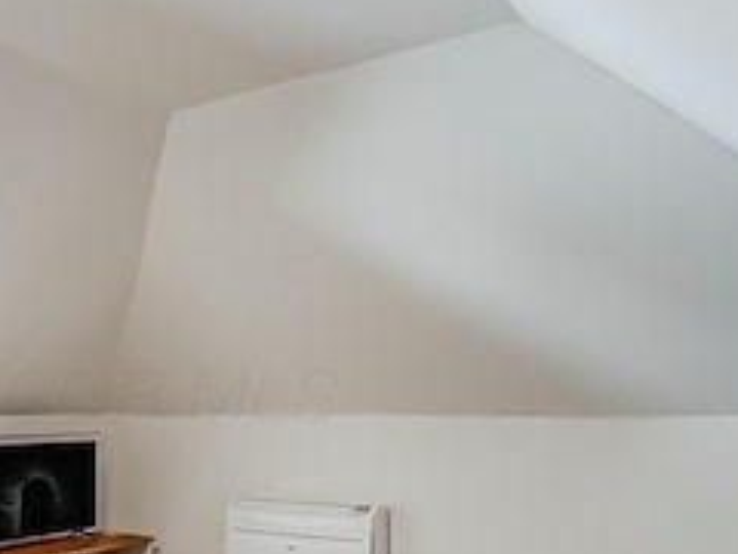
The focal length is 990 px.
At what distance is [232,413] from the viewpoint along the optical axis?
4.80 m

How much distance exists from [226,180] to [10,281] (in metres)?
0.96

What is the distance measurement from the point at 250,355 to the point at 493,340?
1.10 m

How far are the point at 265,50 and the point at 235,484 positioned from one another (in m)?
2.38

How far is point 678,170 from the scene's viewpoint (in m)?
3.21

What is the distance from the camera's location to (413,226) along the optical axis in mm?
3651

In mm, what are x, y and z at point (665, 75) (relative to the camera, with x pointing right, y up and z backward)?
(637, 439, -2505)

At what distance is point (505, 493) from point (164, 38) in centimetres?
236

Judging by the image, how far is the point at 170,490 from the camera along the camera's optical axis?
4.92 m

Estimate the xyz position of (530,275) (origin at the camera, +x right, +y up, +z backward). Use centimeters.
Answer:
(53, -1, -369)

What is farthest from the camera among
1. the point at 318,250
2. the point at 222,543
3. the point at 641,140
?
the point at 222,543

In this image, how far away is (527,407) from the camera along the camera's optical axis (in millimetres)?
4229

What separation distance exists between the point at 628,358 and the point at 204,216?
1.67 meters

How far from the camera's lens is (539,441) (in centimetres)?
423

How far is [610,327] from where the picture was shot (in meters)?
3.76

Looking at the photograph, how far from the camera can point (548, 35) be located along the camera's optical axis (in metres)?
3.02

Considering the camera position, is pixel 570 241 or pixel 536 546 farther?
pixel 536 546

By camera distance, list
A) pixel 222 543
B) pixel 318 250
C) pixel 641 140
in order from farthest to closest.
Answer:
pixel 222 543, pixel 318 250, pixel 641 140

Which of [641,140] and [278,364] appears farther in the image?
[278,364]

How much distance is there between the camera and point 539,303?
3.78 m

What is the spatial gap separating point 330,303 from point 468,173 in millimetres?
918

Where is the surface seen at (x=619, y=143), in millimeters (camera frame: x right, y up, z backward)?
(695, 373, -3185)

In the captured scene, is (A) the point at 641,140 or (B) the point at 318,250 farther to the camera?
(B) the point at 318,250
